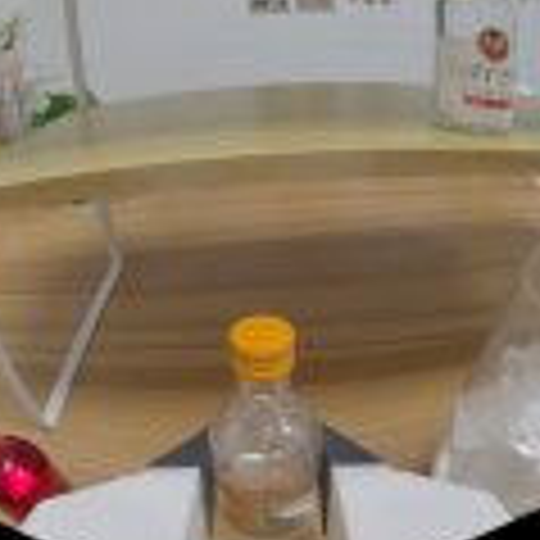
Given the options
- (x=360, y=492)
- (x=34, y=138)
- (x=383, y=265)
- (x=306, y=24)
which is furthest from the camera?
(x=306, y=24)

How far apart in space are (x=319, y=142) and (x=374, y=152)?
1.9 centimetres

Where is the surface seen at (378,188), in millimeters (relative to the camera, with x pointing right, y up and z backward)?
(148, 109, -516)

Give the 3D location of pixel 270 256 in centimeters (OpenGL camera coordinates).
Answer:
(0.0, 1.3, -37.8)

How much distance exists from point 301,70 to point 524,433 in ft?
6.324

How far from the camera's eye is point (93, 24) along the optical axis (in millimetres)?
1523

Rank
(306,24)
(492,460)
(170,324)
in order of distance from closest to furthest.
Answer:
1. (492,460)
2. (170,324)
3. (306,24)

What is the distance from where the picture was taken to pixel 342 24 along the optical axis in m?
1.618

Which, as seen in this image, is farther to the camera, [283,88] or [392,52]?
[392,52]

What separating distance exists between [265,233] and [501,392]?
1.104 feet

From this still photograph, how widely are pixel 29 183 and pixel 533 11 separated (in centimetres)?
260.0

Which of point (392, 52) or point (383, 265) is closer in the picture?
point (383, 265)

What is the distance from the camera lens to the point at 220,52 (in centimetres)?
166.4

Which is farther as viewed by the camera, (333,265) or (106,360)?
(333,265)

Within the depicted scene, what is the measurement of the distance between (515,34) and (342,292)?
239 millimetres

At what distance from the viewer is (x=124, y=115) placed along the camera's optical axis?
0.724ft

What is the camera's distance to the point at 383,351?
0.862 feet

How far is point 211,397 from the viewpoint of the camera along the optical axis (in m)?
0.238

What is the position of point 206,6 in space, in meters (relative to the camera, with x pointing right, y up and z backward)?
(-0.289, 1.223, -1.539)

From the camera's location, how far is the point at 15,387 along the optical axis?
0.595ft

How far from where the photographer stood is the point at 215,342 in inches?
11.01

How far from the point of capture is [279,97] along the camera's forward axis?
0.751 feet

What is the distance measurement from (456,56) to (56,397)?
0.292m
